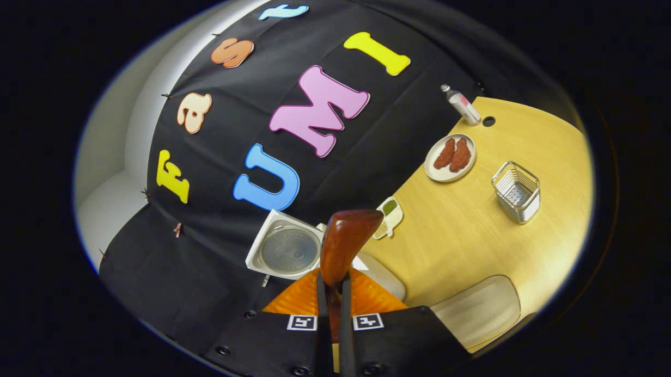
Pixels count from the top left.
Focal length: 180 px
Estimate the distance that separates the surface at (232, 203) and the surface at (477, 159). Estimated: 103.3 centimeters.
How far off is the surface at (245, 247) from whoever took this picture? It's roughly 80.0 centimeters from the lens.
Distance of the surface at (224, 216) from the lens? 76.4 centimeters.
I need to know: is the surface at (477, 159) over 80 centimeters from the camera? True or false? False.
